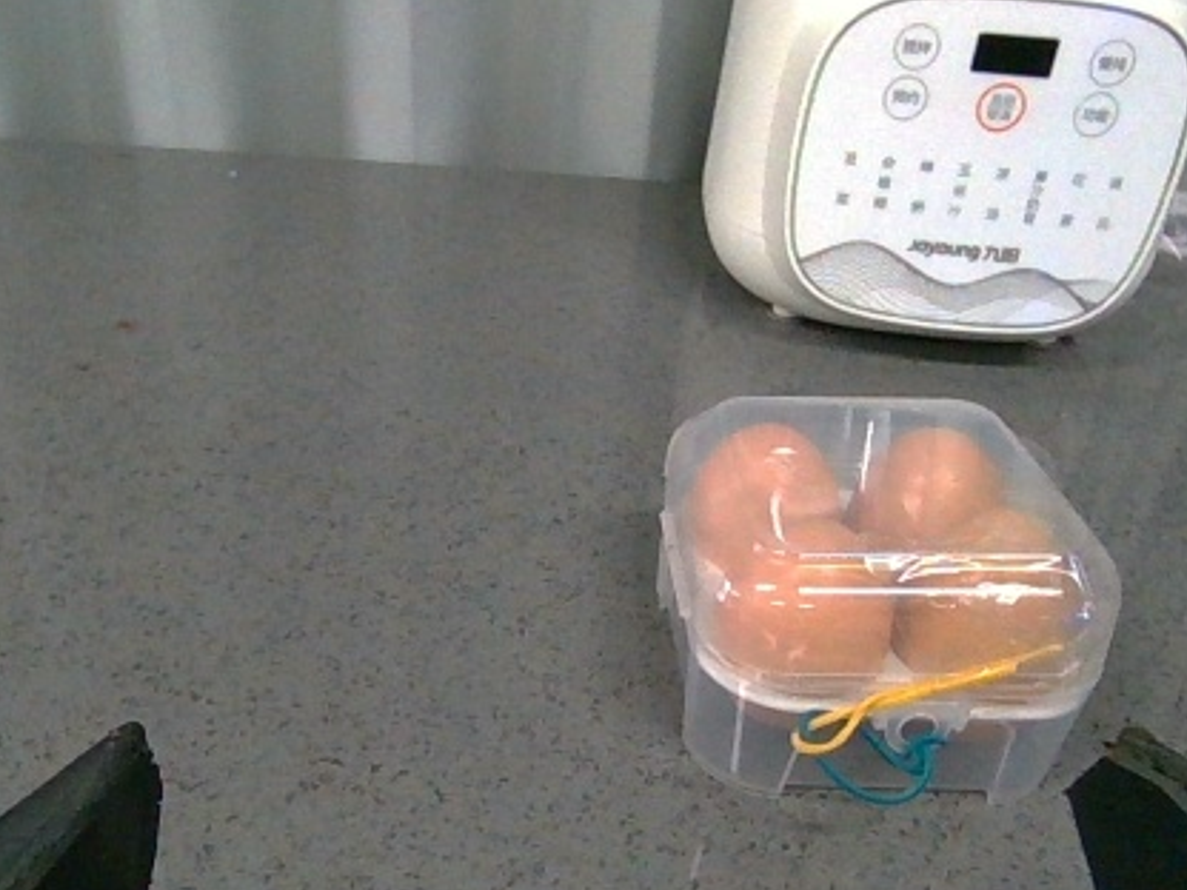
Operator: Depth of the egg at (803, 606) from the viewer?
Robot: The camera is 256 millimeters from the egg at (803, 606).
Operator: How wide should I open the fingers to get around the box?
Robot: It measures about 105 millimeters.
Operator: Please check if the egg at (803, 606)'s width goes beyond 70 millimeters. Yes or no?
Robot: No
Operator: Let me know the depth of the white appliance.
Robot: Around 433 millimeters.
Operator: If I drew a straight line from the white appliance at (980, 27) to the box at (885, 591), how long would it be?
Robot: Close to 289 millimeters.
